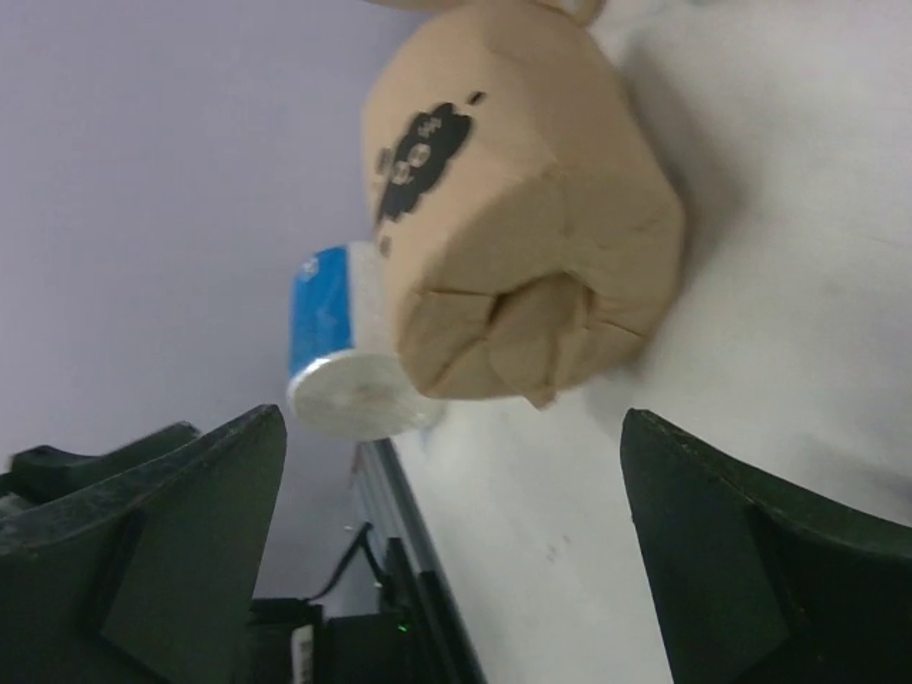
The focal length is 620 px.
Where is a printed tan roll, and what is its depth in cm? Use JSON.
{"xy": [526, 210], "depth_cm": 16.8}
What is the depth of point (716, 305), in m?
0.196
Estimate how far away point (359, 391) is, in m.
0.408
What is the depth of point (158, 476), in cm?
9.7
